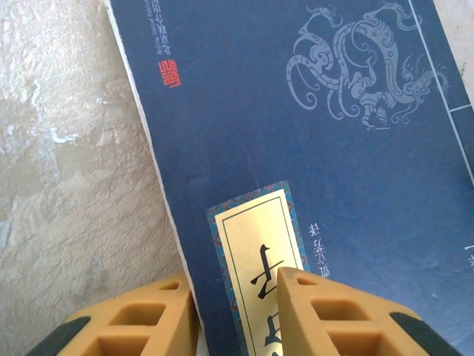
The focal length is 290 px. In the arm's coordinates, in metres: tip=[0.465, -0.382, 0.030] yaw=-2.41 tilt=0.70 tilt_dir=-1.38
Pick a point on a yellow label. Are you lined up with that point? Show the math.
Yellow label: at (259, 245)
Where the gripper would land if lowered vertically: (236, 281)
Error right in the picture ≈ 0.001 m
Error up in the picture ≈ 0.014 m
Picture right, in the arm's axes = (cos(yaw), sin(yaw)) = (cos(-2.41), sin(-2.41)) = (-0.744, -0.668)
Picture up, in the arm's axes = (-sin(yaw), cos(yaw)) = (0.668, -0.744)
Move = error right × picture right + error up × picture up = 0.001 × (-0.744, -0.668) + 0.014 × (0.668, -0.744) = (0.009, -0.011) m
Target = tip + move = (0.465, -0.382) + (0.009, -0.011) = (0.474, -0.393) m
Distance to move = √(0.009² + (-0.011)²) = 0.014 m
Lined up (within 0.02 m)? 0.014 < 0.02, so yes
